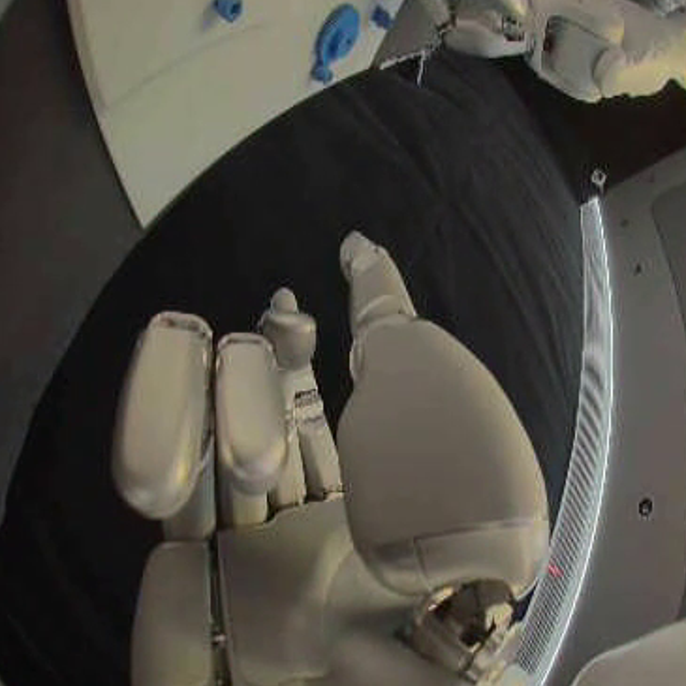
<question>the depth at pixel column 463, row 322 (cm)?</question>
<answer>82.3 cm</answer>
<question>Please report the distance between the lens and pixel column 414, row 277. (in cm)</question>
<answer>75.1 cm</answer>
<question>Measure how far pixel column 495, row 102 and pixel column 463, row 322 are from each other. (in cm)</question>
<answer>183.0 cm</answer>
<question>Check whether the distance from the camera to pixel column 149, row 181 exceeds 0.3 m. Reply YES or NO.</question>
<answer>NO</answer>
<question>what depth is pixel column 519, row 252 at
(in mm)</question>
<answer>1089 mm</answer>
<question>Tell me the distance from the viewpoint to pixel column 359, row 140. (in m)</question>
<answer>0.742 m</answer>
